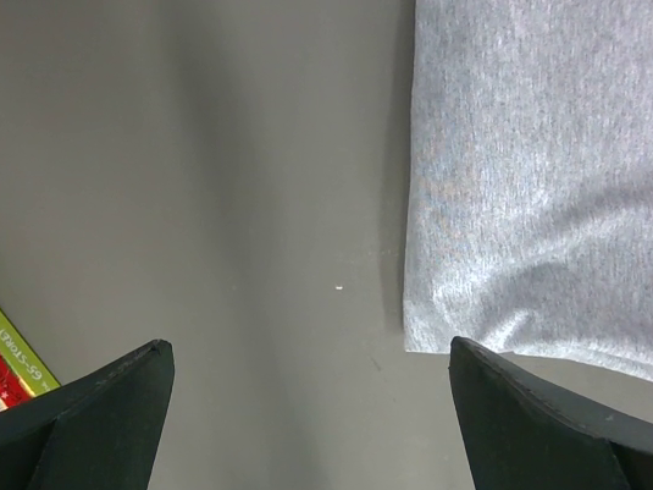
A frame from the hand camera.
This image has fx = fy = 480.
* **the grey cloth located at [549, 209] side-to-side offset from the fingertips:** right: 12.8 cm
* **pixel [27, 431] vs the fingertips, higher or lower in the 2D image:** lower
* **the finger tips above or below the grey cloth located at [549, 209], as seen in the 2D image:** below
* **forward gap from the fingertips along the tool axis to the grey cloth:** 11.5 cm
